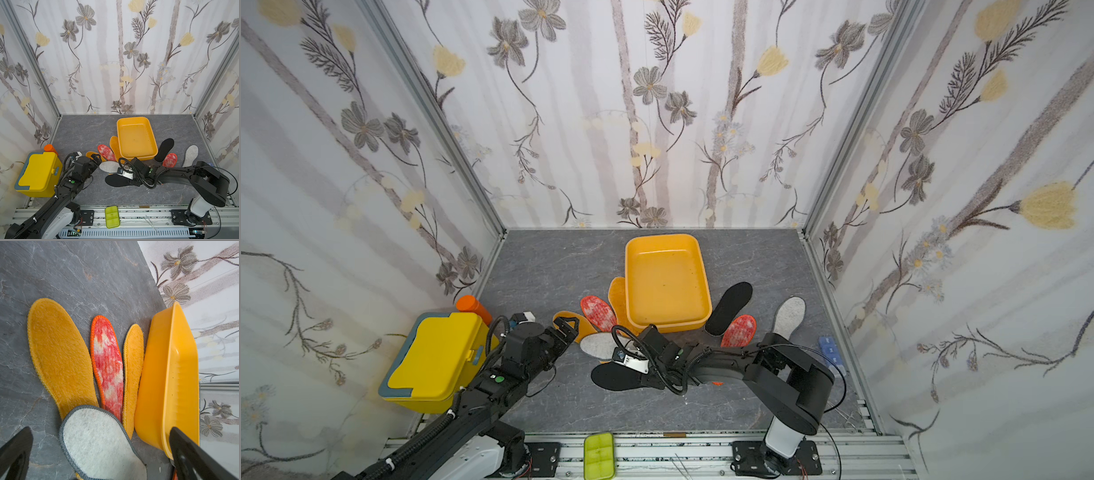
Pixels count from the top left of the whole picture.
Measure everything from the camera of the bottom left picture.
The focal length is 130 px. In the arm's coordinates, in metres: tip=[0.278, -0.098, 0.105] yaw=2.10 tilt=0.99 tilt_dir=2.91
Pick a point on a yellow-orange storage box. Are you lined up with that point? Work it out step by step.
Yellow-orange storage box: pixel (166, 375)
Going straight down, the gripper lands at: (46, 415)
Error right in the image ≈ 0.193 m
Error up in the image ≈ 0.047 m
Image right, in the arm's axes = (cos(yaw), sin(yaw)) = (cos(2.10), sin(2.10)) = (-0.505, 0.863)
Image up, in the arm's axes = (-sin(yaw), cos(yaw)) = (-0.863, -0.505)
Move = error right × image right + error up × image up = 0.193 × (-0.505, 0.863) + 0.047 × (-0.863, -0.505) = (-0.138, 0.143) m
Goal = tip + move = (0.278, -0.098) + (-0.138, 0.143) = (0.140, 0.045) m
Length of the move = √((-0.138)² + 0.143²) = 0.199 m
Lined up (within 0.02 m)? 0.199 ≥ 0.02, so no
